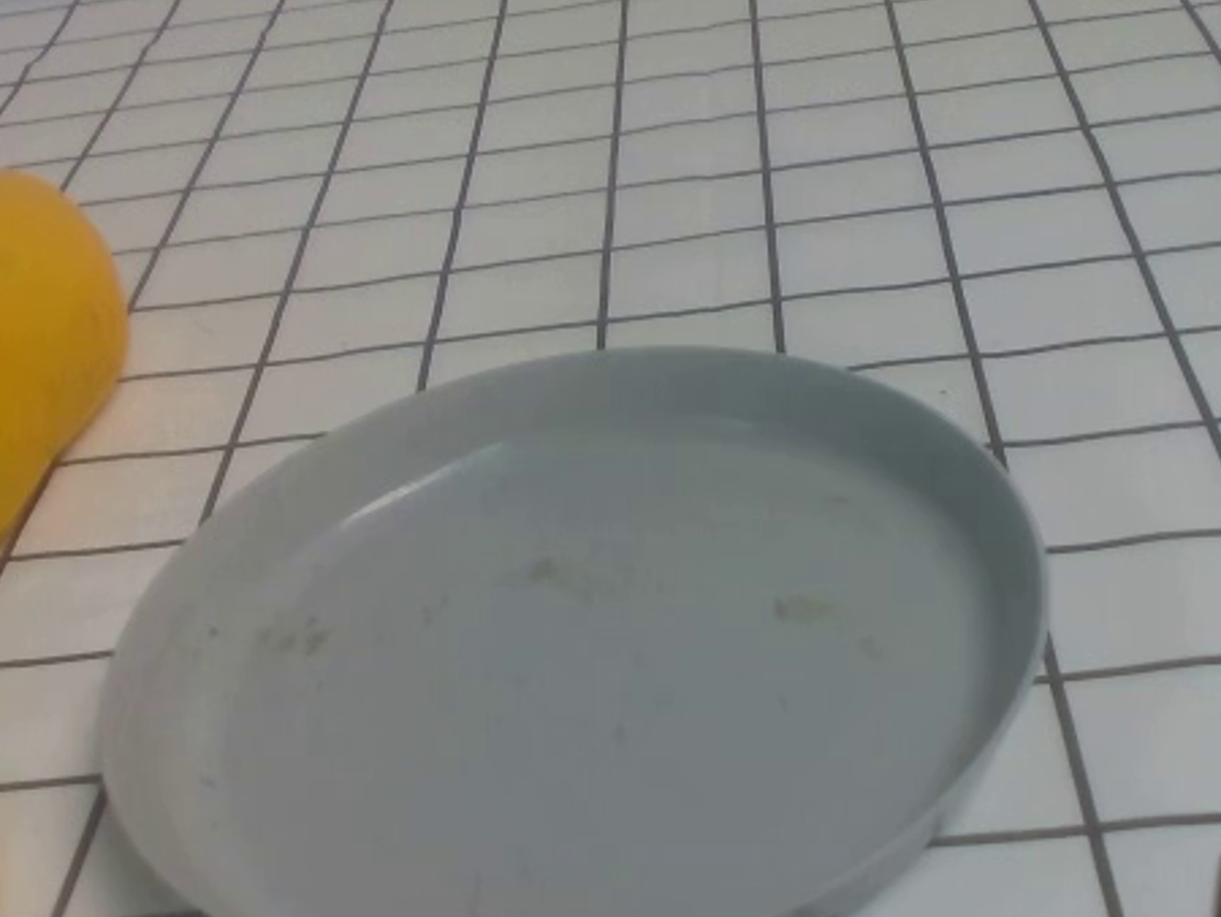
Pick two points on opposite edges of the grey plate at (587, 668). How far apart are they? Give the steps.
Physical size ≈ 19.8 cm
Edges: (109, 797), (1046, 563)
Apparent size = sqrt((1046 - 109)^2 + (797 - 563)^2) = 966 px
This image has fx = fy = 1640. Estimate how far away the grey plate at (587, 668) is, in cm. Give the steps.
Distance from the camera = focal length * physical size / apparent size = 1640 * 19.8 / 966 = 33.6 cm
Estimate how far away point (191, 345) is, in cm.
51.6
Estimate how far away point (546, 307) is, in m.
0.509
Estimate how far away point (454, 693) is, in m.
0.364
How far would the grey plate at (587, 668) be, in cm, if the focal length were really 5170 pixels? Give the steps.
Distance from the camera = focal length * physical size / apparent size = 5170 * 19.8 / 966 = 106.0 cm
